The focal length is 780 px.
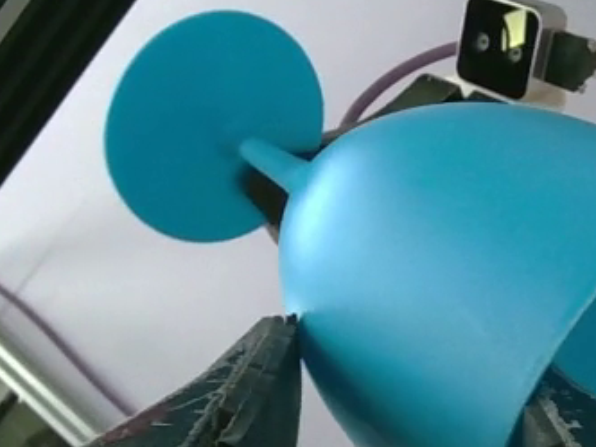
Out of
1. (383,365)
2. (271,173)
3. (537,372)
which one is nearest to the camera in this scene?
(537,372)

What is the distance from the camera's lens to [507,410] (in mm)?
102

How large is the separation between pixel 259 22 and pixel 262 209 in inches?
2.31

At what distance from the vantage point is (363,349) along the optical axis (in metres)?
0.13

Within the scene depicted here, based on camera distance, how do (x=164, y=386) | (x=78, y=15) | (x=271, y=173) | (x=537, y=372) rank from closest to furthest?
(x=537, y=372) → (x=271, y=173) → (x=164, y=386) → (x=78, y=15)

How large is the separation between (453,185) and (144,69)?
13.1cm

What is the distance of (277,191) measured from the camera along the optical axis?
0.829 ft

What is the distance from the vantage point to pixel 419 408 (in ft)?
0.39

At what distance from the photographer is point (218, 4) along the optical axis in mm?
830

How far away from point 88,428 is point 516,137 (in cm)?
80.1

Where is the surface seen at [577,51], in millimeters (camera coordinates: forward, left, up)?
(330, -124, 76)

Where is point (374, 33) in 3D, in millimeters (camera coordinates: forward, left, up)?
(777, -78, 191)

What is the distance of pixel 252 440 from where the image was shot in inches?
3.70

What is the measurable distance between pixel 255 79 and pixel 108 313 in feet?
2.21

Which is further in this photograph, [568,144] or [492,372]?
[568,144]

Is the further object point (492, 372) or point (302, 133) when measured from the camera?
point (302, 133)

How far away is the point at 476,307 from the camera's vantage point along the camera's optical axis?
0.11 metres

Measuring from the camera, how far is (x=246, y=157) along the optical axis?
248 millimetres

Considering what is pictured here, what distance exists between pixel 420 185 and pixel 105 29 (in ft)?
9.55

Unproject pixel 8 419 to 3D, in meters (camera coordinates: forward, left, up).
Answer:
(4.214, 1.466, -1.006)

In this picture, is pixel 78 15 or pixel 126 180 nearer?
pixel 126 180

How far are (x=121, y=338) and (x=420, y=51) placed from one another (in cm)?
44.3

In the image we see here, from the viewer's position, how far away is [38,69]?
107.86 inches
